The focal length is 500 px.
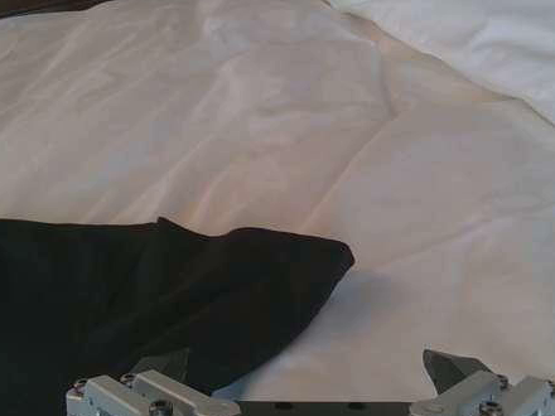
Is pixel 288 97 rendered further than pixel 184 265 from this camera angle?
Yes

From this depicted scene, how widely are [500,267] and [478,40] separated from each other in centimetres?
29.9

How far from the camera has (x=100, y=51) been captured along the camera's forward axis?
88.6 cm

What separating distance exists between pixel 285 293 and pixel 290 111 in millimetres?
281

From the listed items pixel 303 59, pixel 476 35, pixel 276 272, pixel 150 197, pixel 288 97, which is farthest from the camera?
pixel 303 59

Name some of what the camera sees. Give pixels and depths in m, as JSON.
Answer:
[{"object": "sleeve", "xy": [266, 267], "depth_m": 0.301}]

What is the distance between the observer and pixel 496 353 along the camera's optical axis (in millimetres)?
232

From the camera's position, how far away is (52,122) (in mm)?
595

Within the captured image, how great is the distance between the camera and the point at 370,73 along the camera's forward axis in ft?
1.95

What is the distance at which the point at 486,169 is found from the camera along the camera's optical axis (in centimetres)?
35.1

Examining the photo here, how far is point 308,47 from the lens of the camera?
2.246 ft

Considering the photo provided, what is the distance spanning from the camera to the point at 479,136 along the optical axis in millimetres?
388

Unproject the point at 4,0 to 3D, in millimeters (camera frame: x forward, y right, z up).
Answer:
(2648, -1411, 1070)

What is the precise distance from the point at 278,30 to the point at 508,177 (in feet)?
1.66

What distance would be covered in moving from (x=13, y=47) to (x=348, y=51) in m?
0.72

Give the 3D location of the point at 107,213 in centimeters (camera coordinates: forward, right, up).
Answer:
(41.6, -14.2, -0.5)

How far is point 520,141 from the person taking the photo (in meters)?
0.38

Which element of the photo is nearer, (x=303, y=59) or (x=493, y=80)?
(x=493, y=80)
